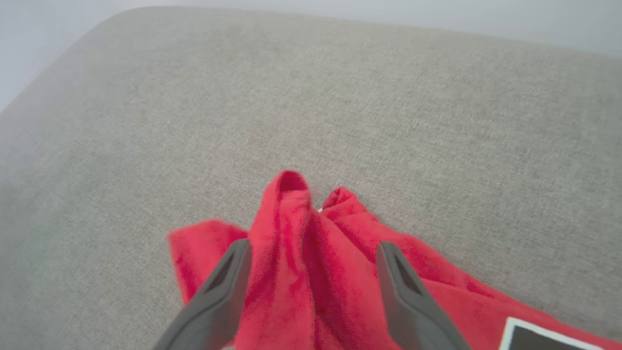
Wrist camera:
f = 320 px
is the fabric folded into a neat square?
no, it's bunched up and crumpled.
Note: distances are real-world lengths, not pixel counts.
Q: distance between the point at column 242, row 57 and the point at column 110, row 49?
9.6 inches
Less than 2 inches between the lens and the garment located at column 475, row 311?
Nope
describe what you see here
two dark gripper fingers are over a crumpled red cloth on a grey fabric-like surface, with part of a black patch with a white border in the bottom right corner.
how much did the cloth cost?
can't tell from the photo
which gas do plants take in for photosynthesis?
carbon dioxide
